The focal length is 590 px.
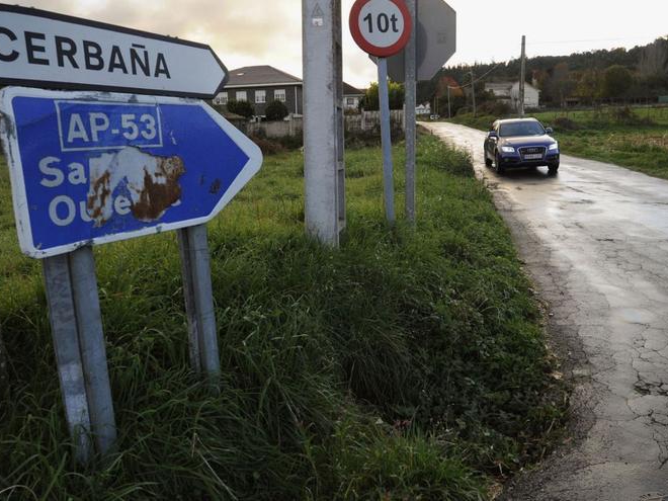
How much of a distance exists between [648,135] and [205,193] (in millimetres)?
37918

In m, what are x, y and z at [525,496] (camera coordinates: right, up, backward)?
(0.96, -1.24, -2.93)

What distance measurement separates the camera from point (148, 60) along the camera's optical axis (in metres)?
2.46

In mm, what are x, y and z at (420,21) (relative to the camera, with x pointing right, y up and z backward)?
(1069, 2820, -7277)

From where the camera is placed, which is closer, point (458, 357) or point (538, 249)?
point (458, 357)

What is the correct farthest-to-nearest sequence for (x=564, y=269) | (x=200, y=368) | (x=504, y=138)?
(x=504, y=138), (x=564, y=269), (x=200, y=368)

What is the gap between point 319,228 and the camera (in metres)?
4.88

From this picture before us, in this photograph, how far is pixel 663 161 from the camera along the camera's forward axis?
18686 millimetres

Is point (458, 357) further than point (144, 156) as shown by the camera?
Yes

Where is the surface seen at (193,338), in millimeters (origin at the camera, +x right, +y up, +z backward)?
(-642, -405, -2785)

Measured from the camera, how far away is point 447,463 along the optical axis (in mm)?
2852

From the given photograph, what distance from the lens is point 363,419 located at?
10.5 feet

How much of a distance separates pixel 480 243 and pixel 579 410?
382cm

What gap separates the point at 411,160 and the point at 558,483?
487 centimetres

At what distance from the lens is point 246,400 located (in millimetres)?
2842

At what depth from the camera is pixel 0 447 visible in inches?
88.4

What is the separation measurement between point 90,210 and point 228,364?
1.11 m

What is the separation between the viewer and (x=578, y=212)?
10.9 metres

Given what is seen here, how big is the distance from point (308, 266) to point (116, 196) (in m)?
1.97

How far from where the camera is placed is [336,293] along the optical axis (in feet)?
13.4

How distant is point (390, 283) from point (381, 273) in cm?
11

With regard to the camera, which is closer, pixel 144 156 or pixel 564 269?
pixel 144 156

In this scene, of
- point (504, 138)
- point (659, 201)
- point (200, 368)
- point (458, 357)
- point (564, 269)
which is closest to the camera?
point (200, 368)
